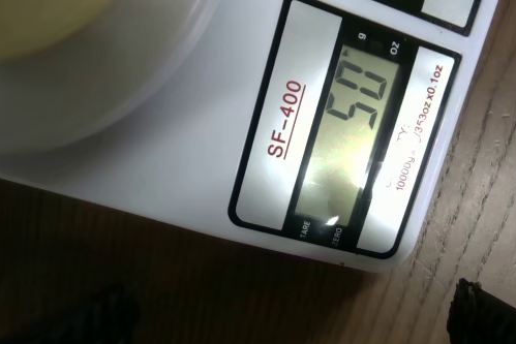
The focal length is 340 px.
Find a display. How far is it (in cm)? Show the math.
Pixel: (364, 76)
Endpoints: (323, 220), (371, 55)
Size in the image = √((371 − 323)² + (220 − 55)²) = 172 px
Actual size ≈ 5.2 cm
Depth = focal length × actual size ÷ size in the image = 340 × 5.2 ÷ 172 = 10.3 cm
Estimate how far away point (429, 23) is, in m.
0.099
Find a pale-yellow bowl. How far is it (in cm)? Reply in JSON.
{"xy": [12, 27], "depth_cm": 7.4}
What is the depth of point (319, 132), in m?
0.100
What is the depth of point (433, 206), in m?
0.124
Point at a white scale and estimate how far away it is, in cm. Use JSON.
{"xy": [279, 153], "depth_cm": 9.9}
